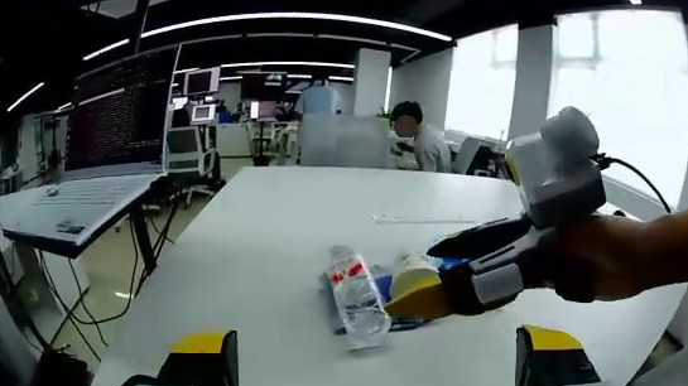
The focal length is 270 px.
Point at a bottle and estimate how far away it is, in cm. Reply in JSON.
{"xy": [359, 300], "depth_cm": 31.5}
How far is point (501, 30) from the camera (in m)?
2.777
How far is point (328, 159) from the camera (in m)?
1.286
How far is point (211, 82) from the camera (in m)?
2.502
